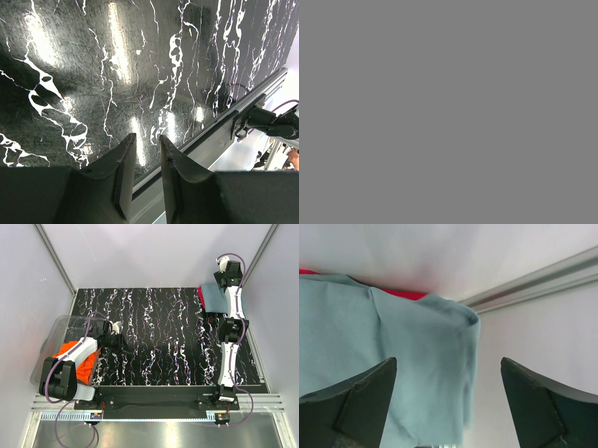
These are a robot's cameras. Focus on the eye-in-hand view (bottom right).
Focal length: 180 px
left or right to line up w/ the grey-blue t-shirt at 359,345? left
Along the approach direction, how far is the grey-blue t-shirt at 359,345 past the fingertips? approximately 6.1 cm
